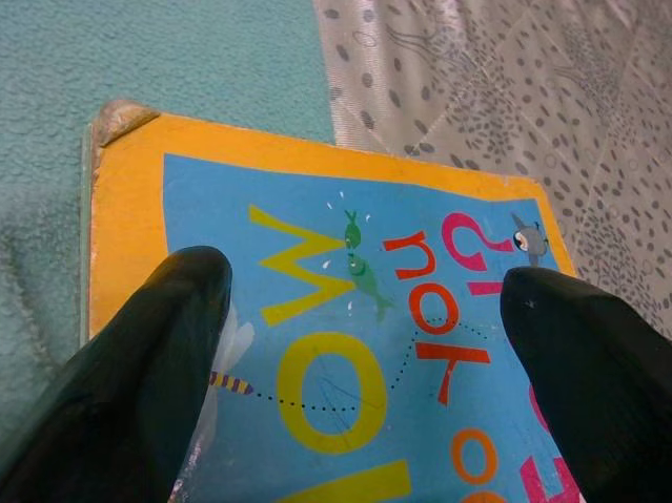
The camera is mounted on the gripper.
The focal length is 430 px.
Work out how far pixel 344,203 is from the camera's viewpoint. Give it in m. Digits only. 0.132
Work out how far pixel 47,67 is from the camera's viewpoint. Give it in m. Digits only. 0.105
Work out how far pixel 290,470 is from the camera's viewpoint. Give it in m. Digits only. 0.096
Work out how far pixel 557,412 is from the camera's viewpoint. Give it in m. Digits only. 0.080
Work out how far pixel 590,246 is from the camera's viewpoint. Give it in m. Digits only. 0.200
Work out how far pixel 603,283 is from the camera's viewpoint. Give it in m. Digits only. 0.195
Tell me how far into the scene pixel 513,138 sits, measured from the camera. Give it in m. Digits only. 0.200
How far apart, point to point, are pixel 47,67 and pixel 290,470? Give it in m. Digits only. 0.113
